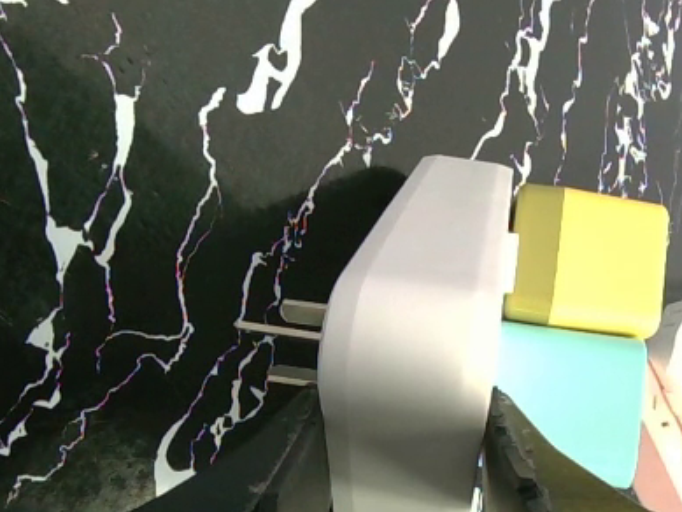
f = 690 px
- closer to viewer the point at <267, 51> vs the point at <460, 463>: The point at <460, 463>
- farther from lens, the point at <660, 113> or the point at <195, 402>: The point at <660, 113>
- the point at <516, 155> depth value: 11.4 in
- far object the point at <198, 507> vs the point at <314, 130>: The point at <314, 130>
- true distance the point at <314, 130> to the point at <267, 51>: 1.0 in
